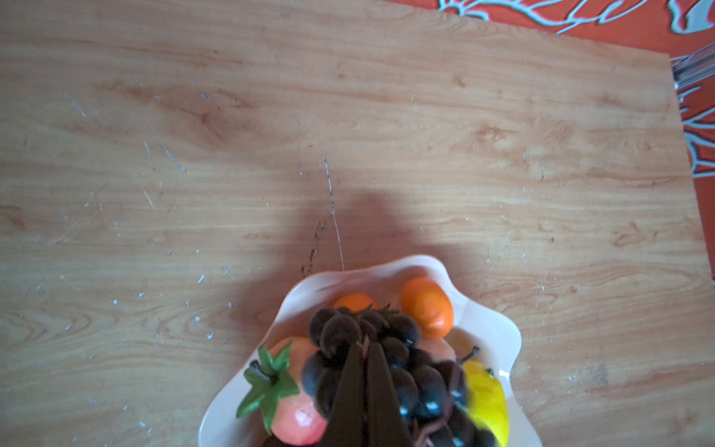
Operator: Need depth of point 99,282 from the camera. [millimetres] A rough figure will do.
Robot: 206 millimeters, roughly.
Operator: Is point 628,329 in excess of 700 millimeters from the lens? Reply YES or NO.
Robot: NO.
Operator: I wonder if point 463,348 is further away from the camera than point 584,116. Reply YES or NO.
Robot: NO.
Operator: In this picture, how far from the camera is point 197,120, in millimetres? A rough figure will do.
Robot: Estimated at 238 millimeters.
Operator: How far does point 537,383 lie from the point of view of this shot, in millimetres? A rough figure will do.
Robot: About 285 millimeters from the camera.
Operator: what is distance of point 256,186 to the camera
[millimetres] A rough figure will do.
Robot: It's 243 millimeters away.
